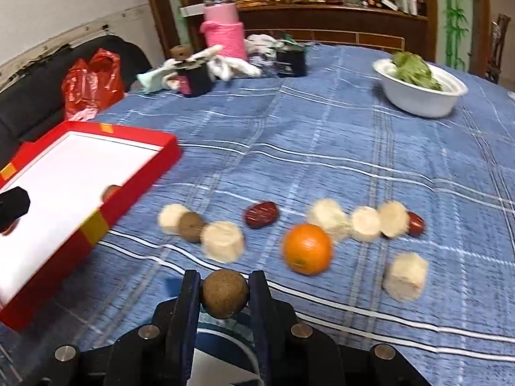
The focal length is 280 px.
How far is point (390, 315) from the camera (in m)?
0.145
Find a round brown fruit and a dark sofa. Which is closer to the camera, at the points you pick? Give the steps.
Round brown fruit: at (224, 294), depth ≈ 11.2 cm
Dark sofa: at (2, 131), depth ≈ 88.2 cm
Depths: 11.2 < 88.2
Closer to the camera: round brown fruit
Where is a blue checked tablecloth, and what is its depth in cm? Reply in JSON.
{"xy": [350, 148], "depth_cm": 27.2}
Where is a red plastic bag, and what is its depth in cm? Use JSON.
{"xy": [92, 83], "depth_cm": 86.0}
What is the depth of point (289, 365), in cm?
6.9
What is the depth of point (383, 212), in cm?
18.5
